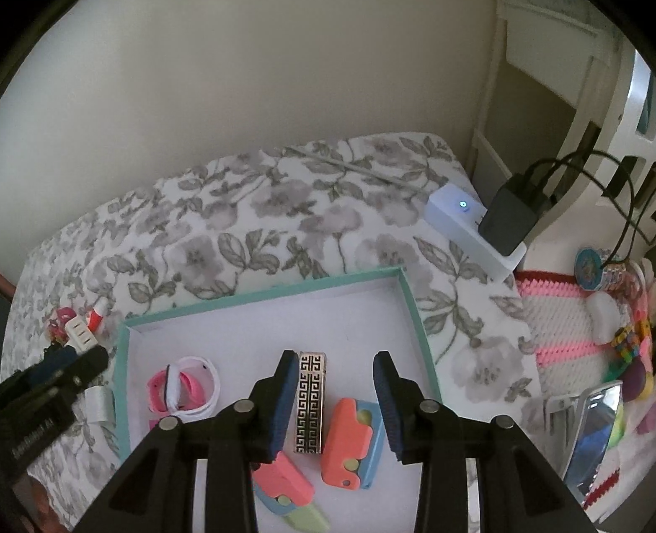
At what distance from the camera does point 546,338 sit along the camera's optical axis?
195 millimetres

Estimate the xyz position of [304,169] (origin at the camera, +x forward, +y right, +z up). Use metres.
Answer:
(0.332, -0.032, 0.132)

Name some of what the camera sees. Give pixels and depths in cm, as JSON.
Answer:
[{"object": "white box", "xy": [462, 204], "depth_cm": 23.8}]

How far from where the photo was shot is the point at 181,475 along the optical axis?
0.146ft

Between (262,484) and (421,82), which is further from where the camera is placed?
(421,82)

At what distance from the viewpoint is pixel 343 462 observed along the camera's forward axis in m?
0.140

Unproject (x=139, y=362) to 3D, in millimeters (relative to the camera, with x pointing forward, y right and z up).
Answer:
(212, -208, -98)

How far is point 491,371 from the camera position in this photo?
0.180m

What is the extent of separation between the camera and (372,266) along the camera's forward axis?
0.798 ft

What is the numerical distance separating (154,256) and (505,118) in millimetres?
558

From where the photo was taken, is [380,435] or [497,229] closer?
[380,435]

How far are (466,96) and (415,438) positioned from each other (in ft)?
1.608

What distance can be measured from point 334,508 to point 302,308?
0.582ft

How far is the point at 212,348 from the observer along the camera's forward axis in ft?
0.704

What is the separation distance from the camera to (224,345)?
0.215 m

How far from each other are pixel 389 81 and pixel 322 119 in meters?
0.129

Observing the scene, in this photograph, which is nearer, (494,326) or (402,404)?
(402,404)

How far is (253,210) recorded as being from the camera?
0.989 ft
